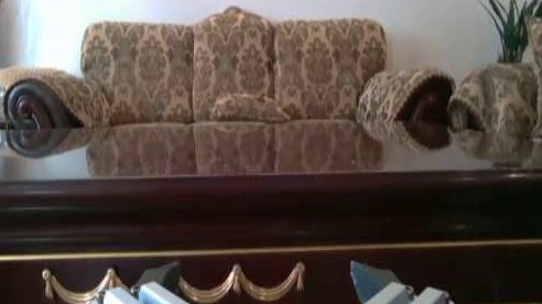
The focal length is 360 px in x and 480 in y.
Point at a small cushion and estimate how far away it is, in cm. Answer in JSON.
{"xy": [238, 107], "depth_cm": 196.5}
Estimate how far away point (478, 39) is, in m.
2.732
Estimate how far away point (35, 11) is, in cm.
263.4
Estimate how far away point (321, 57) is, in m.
2.374
